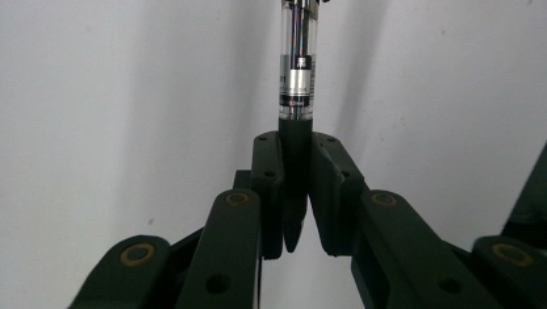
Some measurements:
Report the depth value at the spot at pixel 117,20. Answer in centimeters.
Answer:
16.4 cm
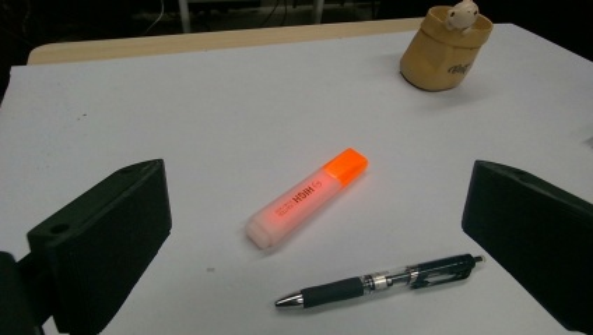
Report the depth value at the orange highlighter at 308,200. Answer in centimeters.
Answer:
22.1 cm
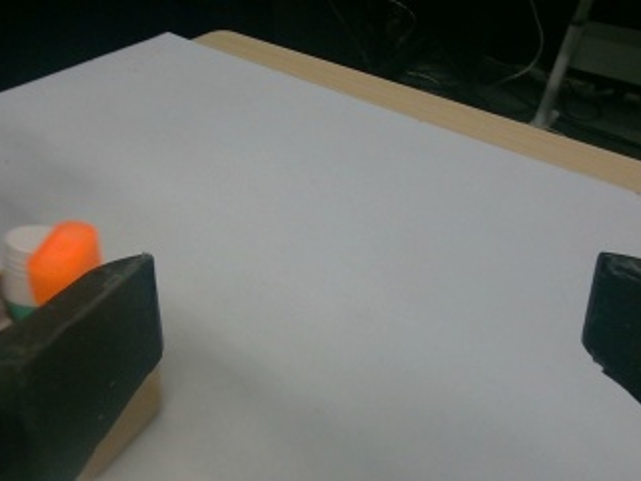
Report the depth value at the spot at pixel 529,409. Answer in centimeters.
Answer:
22.6 cm
